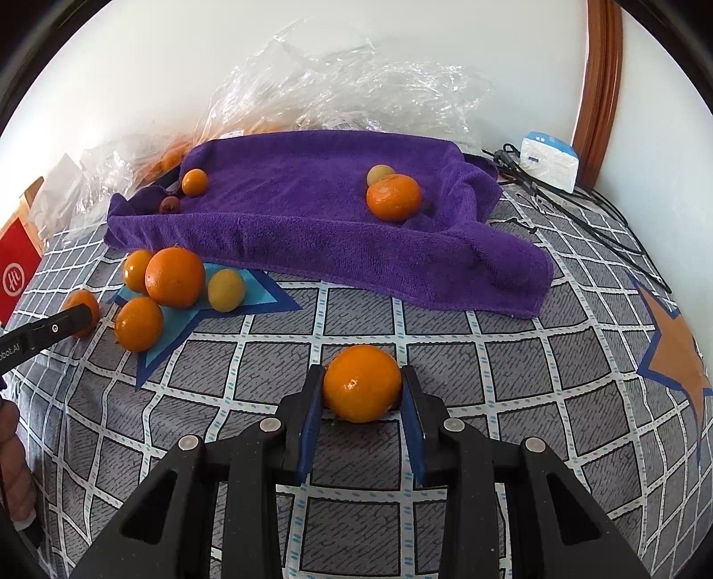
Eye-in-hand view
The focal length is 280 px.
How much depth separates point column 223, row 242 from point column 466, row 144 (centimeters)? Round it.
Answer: Around 16 centimetres.
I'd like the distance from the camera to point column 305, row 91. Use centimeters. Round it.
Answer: Around 32 centimetres.
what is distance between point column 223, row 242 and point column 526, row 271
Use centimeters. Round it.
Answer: Around 19 centimetres.
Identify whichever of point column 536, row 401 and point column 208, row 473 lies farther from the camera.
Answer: Point column 536, row 401.
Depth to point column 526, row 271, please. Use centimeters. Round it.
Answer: Around 13 centimetres.
